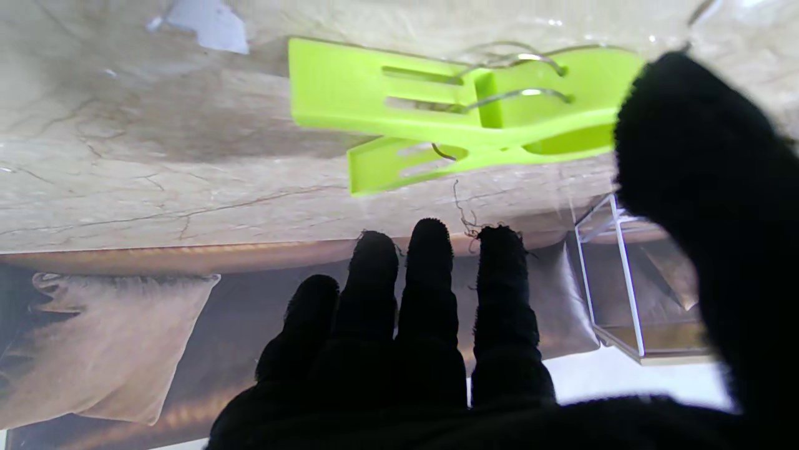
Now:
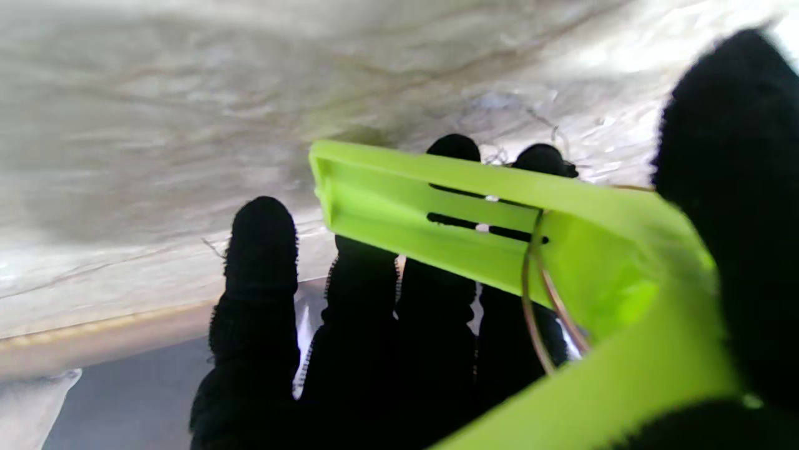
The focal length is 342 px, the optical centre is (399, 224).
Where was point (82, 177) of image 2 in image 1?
[324, 145]
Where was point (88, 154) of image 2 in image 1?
[335, 136]
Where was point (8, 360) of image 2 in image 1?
[179, 262]
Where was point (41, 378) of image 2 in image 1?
[196, 278]
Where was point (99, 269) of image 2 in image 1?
[278, 197]
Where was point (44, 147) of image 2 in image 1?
[324, 132]
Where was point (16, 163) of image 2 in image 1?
[310, 137]
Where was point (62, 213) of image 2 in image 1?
[300, 160]
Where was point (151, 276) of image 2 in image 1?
[293, 209]
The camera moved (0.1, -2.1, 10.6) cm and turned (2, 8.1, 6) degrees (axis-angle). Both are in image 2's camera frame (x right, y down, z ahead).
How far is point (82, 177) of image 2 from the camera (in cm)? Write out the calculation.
Same point in image 1: (324, 145)
Lens distortion: small
With the camera's turn undone = (324, 145) rotated by (-2, -8.1, -6) degrees = (264, 165)
Disparity in x = 264 − 82 = 182 px
Pixels from centre = 264 − 399 = -135 px
Depth = (focal length × move right − pixels from centre × move ahead) ÷ disparity = (342 × 0.1 − (-135) × 10.6) ÷ 182 = (34.2 − (-1431)) ÷ 182 = 1465.2 ÷ 182 = 8.1 cm
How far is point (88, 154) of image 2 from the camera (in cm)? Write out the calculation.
Same point in image 1: (335, 136)
Lens distortion: small
With the camera's turn undone = (335, 136) rotated by (-2, -8.1, -6) degrees = (275, 155)
Disparity in x = 275 − 88 = 187 px
Pixels from centre = 275 − 399 = -124 px
Depth = (focal length × move right − pixels from centre × move ahead) ÷ disparity = (342 × 0.1 − (-124) × 10.6) ÷ 187 = (34.2 − (-1314.4)) ÷ 187 = 1348.6 ÷ 187 = 7.2 cm
